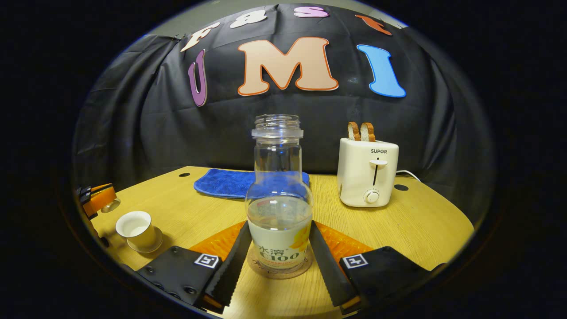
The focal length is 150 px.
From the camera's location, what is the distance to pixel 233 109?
459mm

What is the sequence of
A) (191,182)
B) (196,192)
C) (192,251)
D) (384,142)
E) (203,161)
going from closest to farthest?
(192,251), (384,142), (196,192), (191,182), (203,161)

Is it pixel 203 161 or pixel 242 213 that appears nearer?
pixel 242 213

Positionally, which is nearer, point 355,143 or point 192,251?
point 192,251

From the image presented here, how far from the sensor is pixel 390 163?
21.4 cm

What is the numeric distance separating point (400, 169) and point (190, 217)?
66.0 centimetres

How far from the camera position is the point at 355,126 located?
291 mm

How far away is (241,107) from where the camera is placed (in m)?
0.450

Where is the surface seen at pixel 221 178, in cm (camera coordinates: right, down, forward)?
(-19.2, 5.1, 40.5)

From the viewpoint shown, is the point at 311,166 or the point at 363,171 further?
the point at 311,166

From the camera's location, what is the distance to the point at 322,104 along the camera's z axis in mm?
393

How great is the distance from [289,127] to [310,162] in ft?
1.262

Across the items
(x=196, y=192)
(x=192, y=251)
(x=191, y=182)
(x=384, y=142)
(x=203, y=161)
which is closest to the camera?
(x=192, y=251)

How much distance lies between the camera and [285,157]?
9.7 centimetres

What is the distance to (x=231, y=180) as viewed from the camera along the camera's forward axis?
1.237 feet

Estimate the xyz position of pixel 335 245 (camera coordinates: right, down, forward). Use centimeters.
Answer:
(4.2, 7.5, 9.3)

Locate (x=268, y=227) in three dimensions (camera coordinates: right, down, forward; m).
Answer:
(-0.012, 0.055, 0.097)

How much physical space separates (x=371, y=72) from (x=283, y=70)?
0.979 ft

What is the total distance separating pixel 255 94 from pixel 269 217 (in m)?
0.454

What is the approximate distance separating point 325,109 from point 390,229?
394 millimetres

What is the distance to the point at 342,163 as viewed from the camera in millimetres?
308

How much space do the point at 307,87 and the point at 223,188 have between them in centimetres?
41.3
